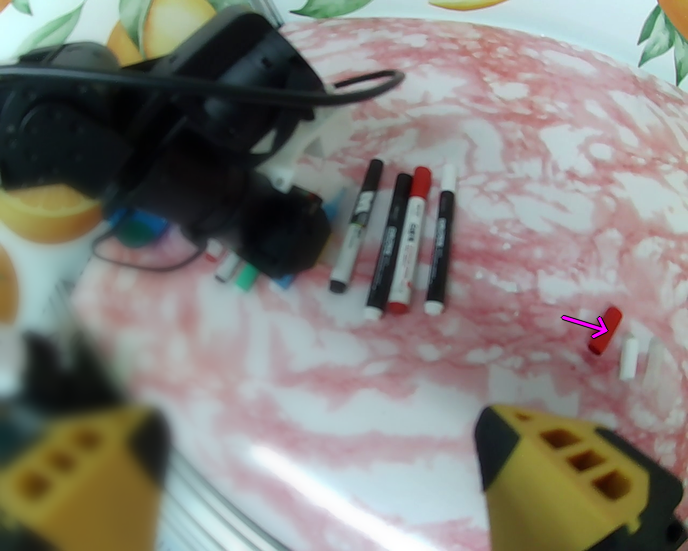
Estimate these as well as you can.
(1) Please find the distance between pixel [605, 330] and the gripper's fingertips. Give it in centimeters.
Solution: 24.0 centimeters
